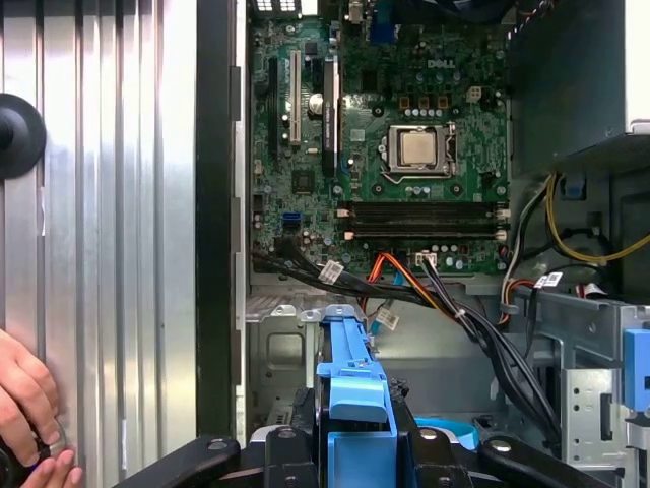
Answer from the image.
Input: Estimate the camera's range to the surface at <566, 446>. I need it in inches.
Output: 9.4
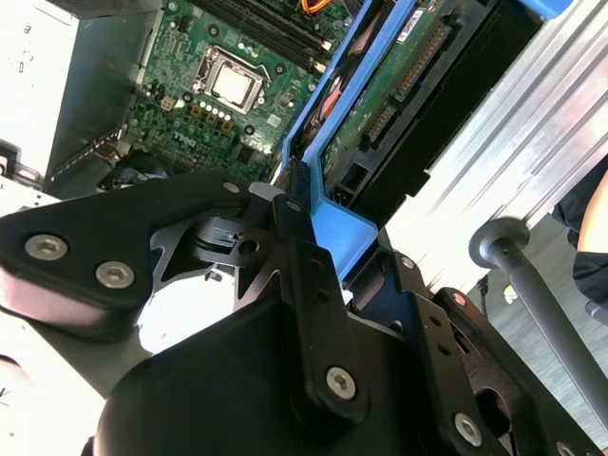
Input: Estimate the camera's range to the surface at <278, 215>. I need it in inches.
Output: 4.3
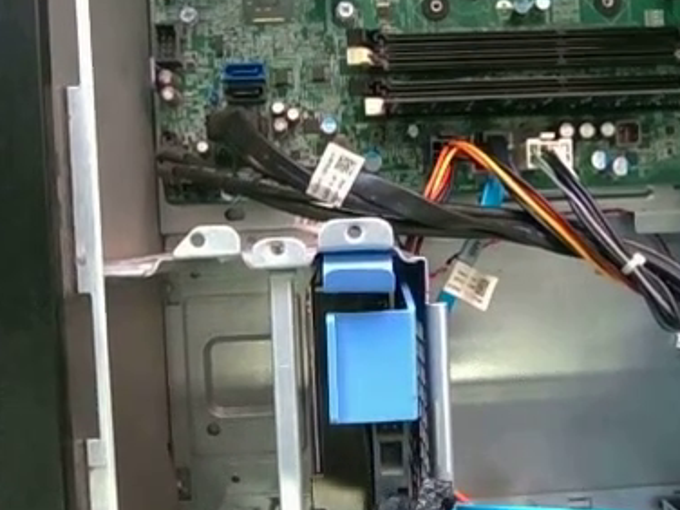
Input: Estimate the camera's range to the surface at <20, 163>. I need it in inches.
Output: 5.8
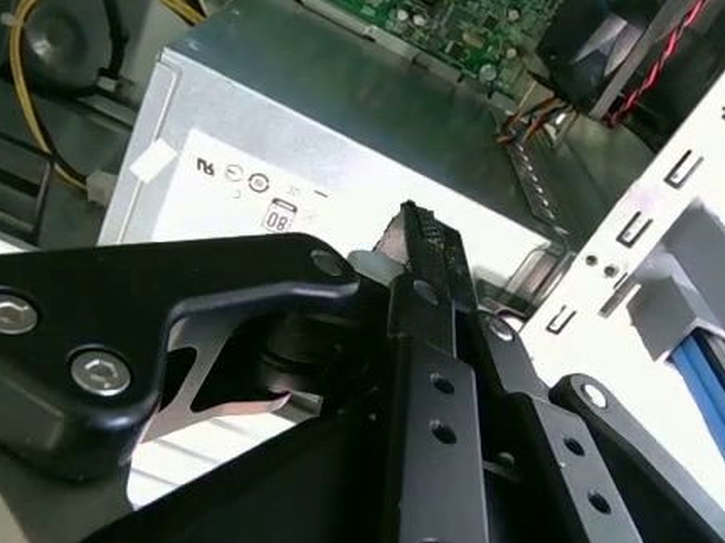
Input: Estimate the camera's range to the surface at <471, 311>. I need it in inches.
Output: 5.0
